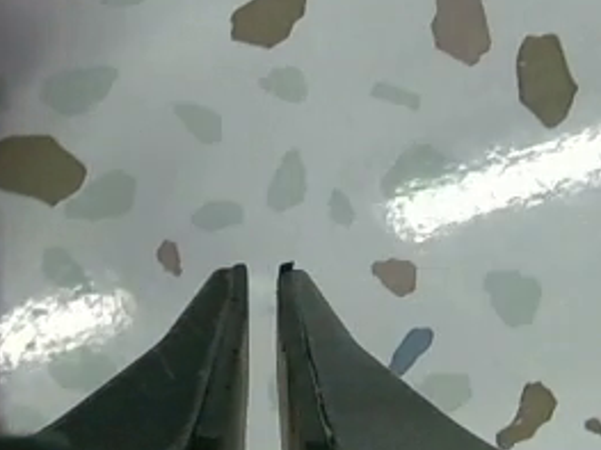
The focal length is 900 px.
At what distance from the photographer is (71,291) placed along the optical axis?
206 mm

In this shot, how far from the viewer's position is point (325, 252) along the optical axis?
206mm

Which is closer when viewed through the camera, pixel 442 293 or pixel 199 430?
pixel 199 430

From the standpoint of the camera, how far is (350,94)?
19.5cm

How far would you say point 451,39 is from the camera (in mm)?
192

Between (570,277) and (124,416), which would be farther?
(570,277)

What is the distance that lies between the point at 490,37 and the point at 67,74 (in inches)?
3.58

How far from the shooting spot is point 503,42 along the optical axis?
7.58 inches

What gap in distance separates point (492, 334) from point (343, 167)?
0.054m

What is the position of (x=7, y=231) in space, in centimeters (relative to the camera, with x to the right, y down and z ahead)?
(-6.6, 0.1, 20.1)

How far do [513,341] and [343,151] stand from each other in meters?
0.061

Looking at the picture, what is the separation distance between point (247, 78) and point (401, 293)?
0.199 ft

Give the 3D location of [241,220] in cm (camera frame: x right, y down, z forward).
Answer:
(-1.3, -0.1, 20.2)

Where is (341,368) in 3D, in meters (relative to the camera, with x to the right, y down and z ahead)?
(0.004, 0.016, 0.100)

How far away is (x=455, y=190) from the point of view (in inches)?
7.96

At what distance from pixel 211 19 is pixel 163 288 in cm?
6.2

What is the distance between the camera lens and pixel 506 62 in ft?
0.636

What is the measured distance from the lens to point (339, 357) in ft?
0.341

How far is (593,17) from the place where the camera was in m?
0.192

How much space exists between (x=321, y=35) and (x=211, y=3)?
24 mm

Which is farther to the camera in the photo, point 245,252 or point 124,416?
point 245,252
